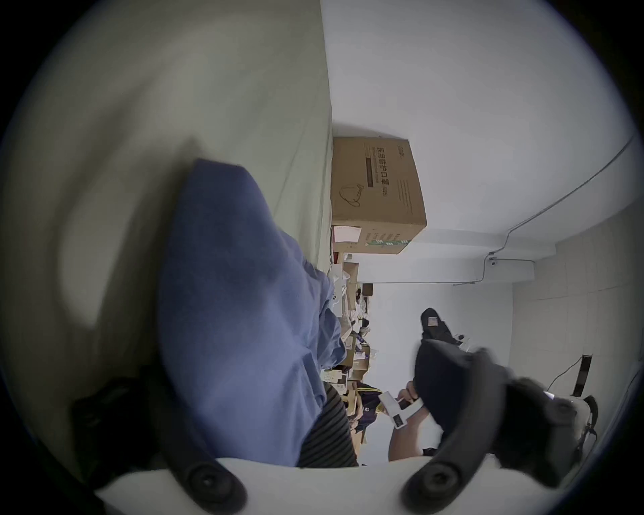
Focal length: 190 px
Camera distance of pixel (x=332, y=236)? [mm] Digits only. -> 1025
Is pixel (x=445, y=135) farther from the camera than pixel (x=413, y=333)? Answer yes or no. -> No.
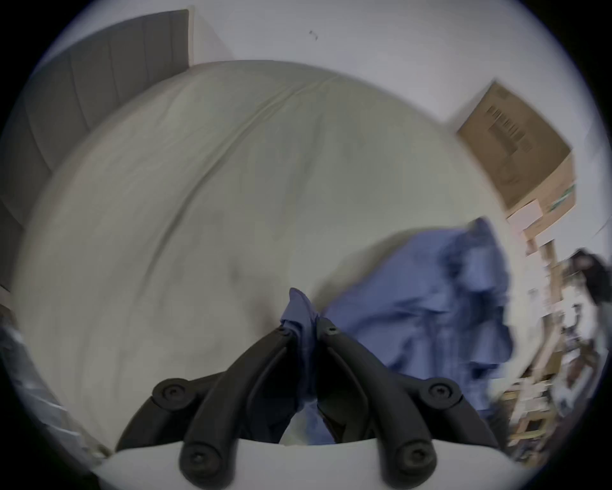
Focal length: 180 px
Camera distance of pixel (x=170, y=342)? [mm] Digits only. -> 100
Is pixel (x=319, y=119) farther from the camera than pixel (x=386, y=276)? Answer yes or no. -> Yes.
